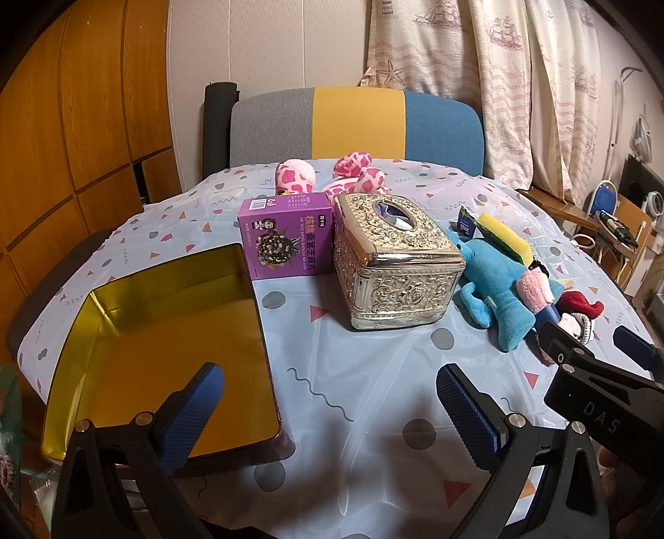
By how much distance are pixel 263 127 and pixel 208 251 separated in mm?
850

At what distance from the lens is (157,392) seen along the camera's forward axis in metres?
0.209

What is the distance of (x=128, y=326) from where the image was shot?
281 millimetres

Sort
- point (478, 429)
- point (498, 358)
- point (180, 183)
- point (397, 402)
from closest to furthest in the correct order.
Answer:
1. point (478, 429)
2. point (397, 402)
3. point (498, 358)
4. point (180, 183)

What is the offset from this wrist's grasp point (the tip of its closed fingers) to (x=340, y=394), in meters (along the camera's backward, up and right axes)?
(-0.088, -0.061, 0.010)

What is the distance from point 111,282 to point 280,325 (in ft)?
0.912

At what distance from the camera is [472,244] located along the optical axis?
0.344 metres

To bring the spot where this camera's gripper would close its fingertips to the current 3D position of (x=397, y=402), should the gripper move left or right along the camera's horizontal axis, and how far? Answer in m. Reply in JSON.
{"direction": "right", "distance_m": 0.062}

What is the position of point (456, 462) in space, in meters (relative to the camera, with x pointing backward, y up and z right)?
(-0.159, -0.146, 0.107)

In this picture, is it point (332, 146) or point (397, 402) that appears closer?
point (397, 402)

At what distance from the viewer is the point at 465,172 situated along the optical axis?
889mm

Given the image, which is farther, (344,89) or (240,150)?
(240,150)

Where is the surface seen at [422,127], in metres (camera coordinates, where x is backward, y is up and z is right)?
(-0.823, 0.653, 0.371)

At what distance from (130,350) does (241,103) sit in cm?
110.6

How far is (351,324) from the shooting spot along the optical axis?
0.943ft

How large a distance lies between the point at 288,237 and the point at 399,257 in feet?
0.492

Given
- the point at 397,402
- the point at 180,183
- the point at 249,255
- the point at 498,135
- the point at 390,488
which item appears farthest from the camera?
the point at 180,183

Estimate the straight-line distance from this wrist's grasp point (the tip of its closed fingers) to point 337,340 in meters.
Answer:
0.140

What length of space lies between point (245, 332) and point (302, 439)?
139 mm

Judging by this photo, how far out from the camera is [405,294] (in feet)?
0.802

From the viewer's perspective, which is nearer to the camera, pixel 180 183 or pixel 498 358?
pixel 498 358

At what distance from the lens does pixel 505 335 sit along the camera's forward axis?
0.813ft

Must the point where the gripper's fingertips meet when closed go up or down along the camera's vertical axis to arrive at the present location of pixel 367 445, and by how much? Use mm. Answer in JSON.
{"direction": "down", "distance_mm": 93}

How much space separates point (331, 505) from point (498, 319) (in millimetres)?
277

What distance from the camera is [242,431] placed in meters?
0.188

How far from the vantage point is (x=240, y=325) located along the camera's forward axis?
28.5 centimetres

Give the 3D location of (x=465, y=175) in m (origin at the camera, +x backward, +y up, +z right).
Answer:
(-0.675, 0.366, 0.436)
